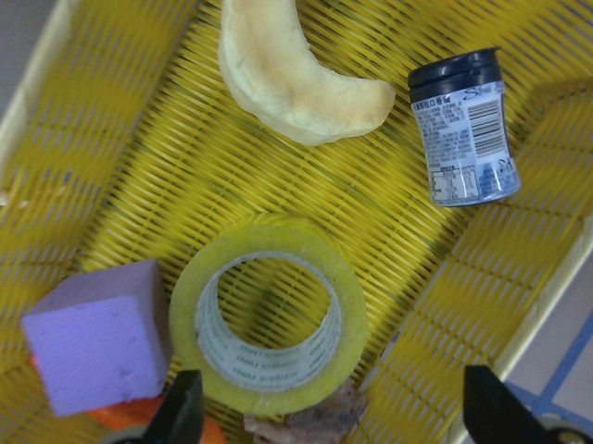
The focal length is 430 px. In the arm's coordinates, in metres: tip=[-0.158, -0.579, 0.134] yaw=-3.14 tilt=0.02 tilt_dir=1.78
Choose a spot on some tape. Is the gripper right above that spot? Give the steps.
Tape: at (256, 379)
Spot straight below the gripper: (317, 286)
Error right in the picture ≈ -0.037 m
Error up in the picture ≈ -0.043 m
Picture right, in the arm's axes = (cos(yaw), sin(yaw)) = (cos(-3.14), sin(-3.14)) = (-1.000, -0.002)
Picture up, in the arm's axes = (-sin(yaw), cos(yaw)) = (0.002, -1.000)
Move = error right · picture right + error up · picture up = -0.037 · (-1.000, -0.002) + (-0.043) · (0.002, -1.000) = (0.037, 0.043) m
New position = tip + move = (-0.158, -0.579) + (0.037, 0.043) = (-0.121, -0.536) m
Distance to move = √(0.037² + 0.043²) = 0.057 m
Lined up (within 0.02 m)? 0.057 ≥ 0.02, so no
